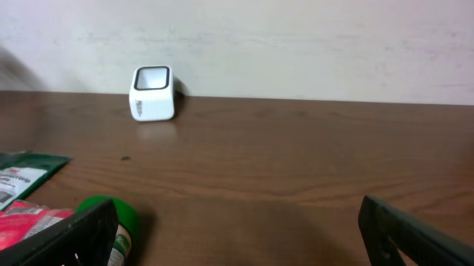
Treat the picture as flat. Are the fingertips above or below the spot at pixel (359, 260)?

Above

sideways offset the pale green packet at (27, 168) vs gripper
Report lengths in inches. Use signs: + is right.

-12.4

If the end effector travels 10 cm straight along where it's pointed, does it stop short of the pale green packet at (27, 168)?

Yep

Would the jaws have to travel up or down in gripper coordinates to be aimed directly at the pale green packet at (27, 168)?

down

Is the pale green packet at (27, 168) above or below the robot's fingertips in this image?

Above

